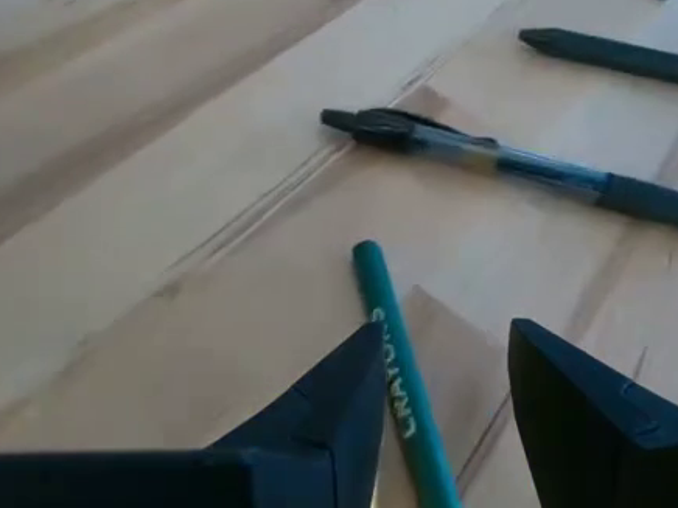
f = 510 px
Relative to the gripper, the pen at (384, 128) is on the left.
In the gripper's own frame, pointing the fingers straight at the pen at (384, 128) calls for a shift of 1 centimetre to the left and 4 centimetres up.
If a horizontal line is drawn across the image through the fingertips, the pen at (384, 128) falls above it.
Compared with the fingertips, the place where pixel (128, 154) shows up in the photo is higher.
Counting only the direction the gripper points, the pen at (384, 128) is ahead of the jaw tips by 7 centimetres.
